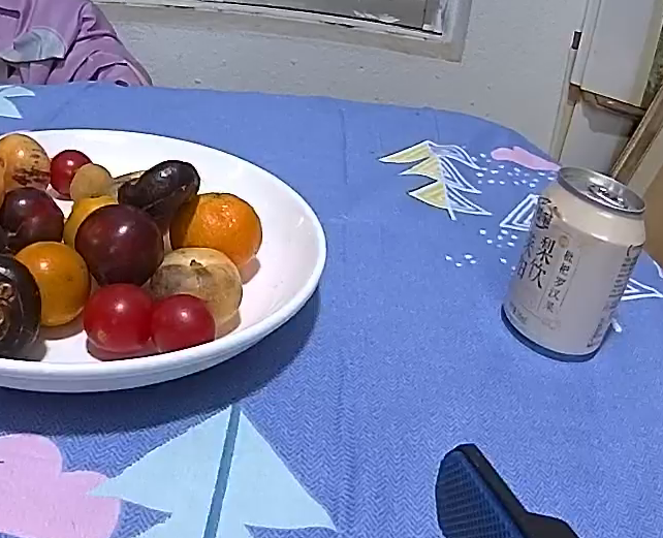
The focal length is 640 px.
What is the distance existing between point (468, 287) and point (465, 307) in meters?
0.022

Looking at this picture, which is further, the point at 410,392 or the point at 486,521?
the point at 410,392

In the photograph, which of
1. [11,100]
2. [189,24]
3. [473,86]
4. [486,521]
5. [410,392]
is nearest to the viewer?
[486,521]

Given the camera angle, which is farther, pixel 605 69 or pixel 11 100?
pixel 605 69

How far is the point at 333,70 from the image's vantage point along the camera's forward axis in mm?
1400

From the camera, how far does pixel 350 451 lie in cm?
25.2

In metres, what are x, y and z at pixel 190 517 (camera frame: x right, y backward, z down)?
(-0.046, -0.207, 0.087)

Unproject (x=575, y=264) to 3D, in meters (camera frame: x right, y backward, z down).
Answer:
(0.128, -0.314, -0.002)

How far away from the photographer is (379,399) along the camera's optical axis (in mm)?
285

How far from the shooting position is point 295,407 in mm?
268

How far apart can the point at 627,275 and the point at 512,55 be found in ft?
4.056

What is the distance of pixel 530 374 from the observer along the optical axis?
1.060 ft

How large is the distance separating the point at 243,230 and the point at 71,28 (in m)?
0.907

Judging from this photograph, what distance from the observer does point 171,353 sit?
0.225 metres

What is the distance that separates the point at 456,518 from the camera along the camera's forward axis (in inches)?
4.05

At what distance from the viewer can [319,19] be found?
1.385 m

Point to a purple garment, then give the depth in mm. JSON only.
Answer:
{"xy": [37, 36], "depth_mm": 1005}

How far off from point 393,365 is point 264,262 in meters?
0.090
